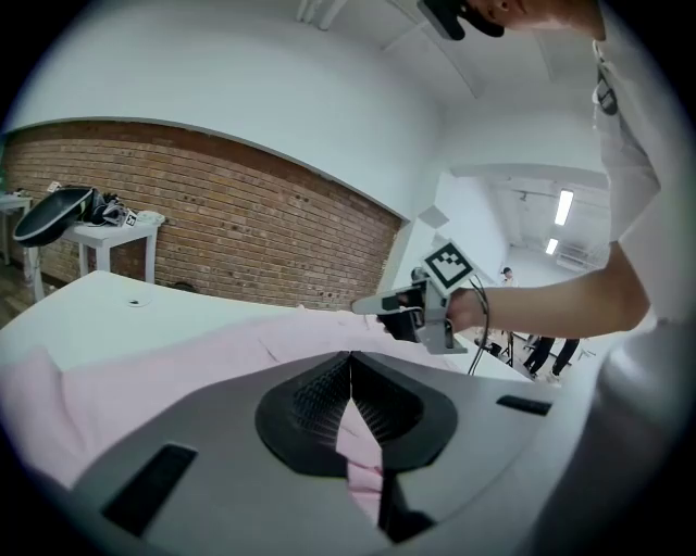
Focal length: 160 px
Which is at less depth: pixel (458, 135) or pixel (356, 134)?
pixel (356, 134)
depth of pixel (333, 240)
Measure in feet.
roughly 4.7 feet
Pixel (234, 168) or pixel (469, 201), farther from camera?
pixel (469, 201)
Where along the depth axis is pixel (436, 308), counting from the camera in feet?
roughly 0.7 feet
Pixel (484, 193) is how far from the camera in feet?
roughly 8.0 feet
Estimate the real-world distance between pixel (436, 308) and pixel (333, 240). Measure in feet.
roughly 4.3 feet
